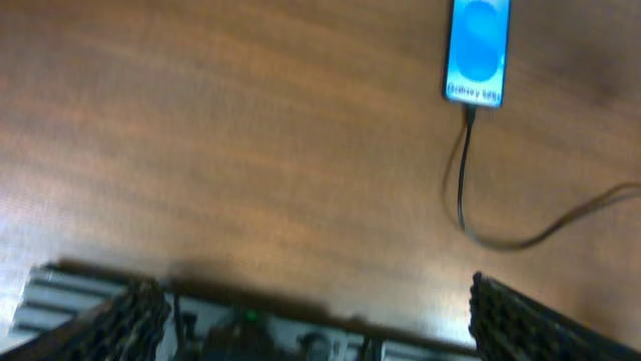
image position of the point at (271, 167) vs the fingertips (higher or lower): Higher.
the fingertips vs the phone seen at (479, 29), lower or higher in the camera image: Lower.
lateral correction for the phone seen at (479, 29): Right.
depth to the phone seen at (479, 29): 0.386m.
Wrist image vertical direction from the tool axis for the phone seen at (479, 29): Up.
